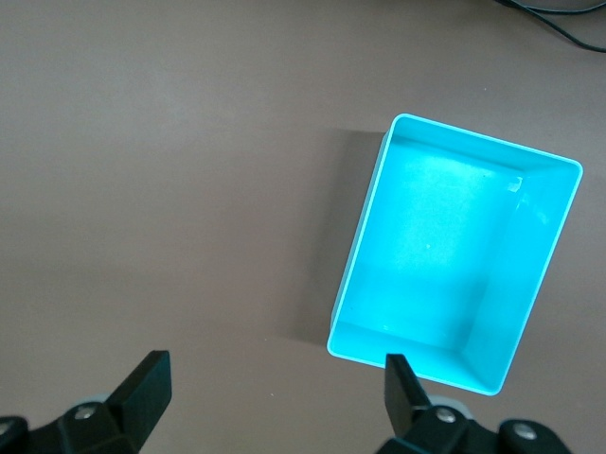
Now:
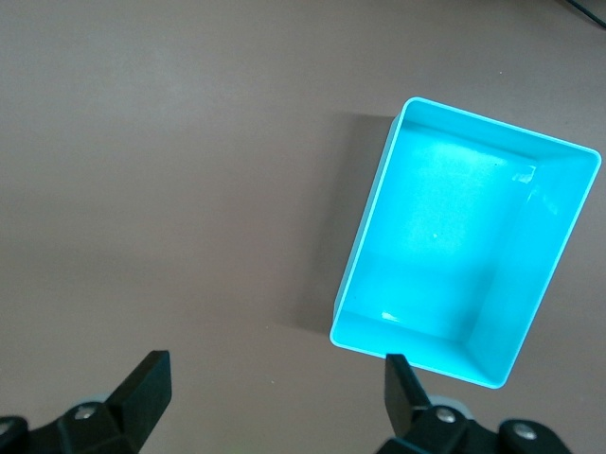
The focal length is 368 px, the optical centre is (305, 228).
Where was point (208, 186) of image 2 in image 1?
[207, 202]
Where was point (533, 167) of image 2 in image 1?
[520, 178]
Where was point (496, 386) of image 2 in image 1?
[492, 393]
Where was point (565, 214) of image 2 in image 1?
[551, 222]
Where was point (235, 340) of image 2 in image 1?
[234, 353]
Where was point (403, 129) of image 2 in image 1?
[393, 144]
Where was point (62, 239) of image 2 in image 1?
[65, 256]
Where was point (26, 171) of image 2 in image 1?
[30, 191]
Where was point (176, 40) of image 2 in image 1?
[175, 64]
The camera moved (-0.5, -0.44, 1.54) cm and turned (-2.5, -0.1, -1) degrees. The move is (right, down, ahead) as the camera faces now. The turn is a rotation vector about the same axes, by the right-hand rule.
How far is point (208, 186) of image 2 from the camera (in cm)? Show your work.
Match in image 1: (207, 202)
Lens distortion: small
Corrected for the turn = (207, 202) rotated by (2.5, 0.1, 1) degrees = (208, 184)
Disparity in y = 184 − 186 = -2 px, too small to triangulate
Estimated depth ≈ 54.1 cm
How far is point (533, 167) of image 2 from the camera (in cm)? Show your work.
Match in image 1: (520, 178)
Lens distortion: small
Corrected for the turn = (520, 178) rotated by (2.5, 0.1, 1) degrees = (523, 165)
Disparity in x = 523 − 533 = -10 px
Pixels from centre = 523 − 305 = 218 px
Depth = (focal length × move right − pixels from centre × move ahead) / disparity = (368 × (-0.5) − 218 × 1.54) / (-10) = (-184 − 335.72) / (-10) = -519.72 / (-10) = 52.0 cm
